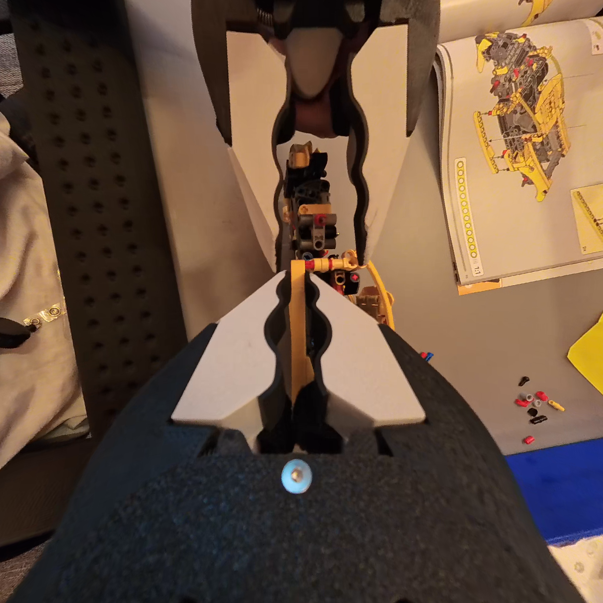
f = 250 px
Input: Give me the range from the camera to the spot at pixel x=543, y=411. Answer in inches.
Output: 11.2 inches.
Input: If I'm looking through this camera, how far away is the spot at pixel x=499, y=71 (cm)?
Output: 24.7 centimeters.
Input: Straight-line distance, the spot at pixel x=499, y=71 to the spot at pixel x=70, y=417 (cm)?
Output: 59.1 centimeters.
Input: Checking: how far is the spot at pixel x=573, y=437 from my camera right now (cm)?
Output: 28.7 centimeters.
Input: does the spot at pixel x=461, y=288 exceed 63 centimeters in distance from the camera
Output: Nope.
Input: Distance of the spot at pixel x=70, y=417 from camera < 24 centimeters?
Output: Nope.
